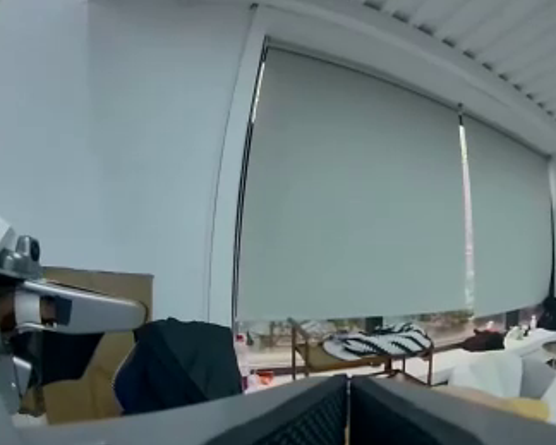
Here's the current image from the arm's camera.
- nearer item, the surface at (165, 380) vs the surface at (210, 115): surface at (165, 380)
- sensor-to-surface at (481, 122) distance (m): 1.95
- closer one (the surface at (500, 90), the surface at (306, 301)): surface at (306, 301)
- the surface at (481, 122) to the surface at (539, 73) straight line (m): 0.78
